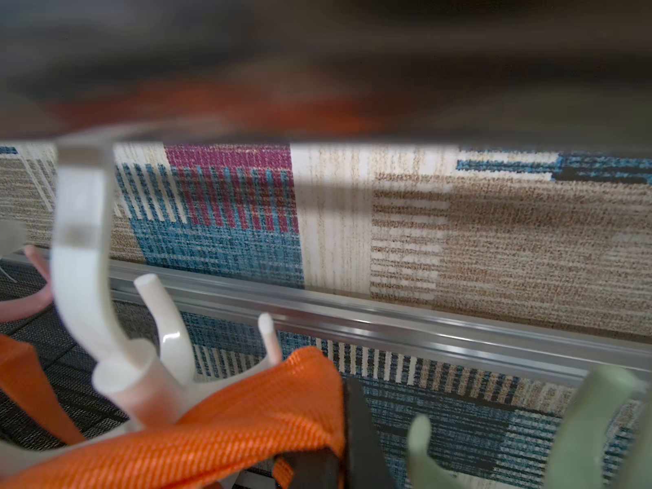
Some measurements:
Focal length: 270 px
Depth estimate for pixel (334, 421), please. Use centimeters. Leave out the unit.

7.4

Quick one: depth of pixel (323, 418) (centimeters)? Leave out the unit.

7.5

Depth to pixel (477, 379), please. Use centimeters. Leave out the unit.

31.3

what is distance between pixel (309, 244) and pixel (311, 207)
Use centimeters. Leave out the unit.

4.0

